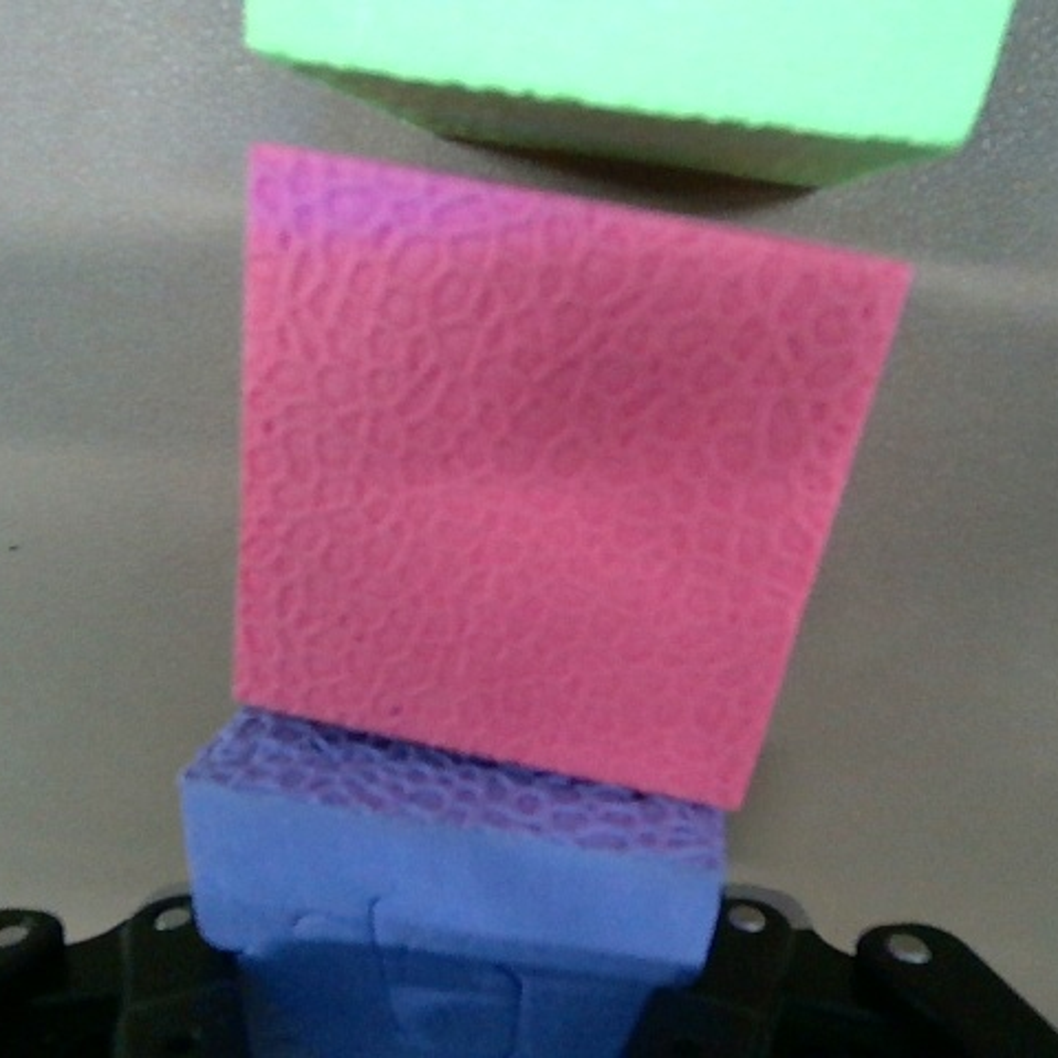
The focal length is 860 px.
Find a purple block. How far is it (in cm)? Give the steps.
Location: (455, 893)
Edge pixels: (191, 870), (693, 978)
Apparent span = √((693 - 191)² + (978 - 870)²) = 513 px
True span ≈ 5.8 cm
Depth = focal length × true span / apparent span = 860 × 5.8 / 513 = 9.7 cm
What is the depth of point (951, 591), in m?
0.145
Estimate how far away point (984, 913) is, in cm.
17.0
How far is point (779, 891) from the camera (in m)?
0.172
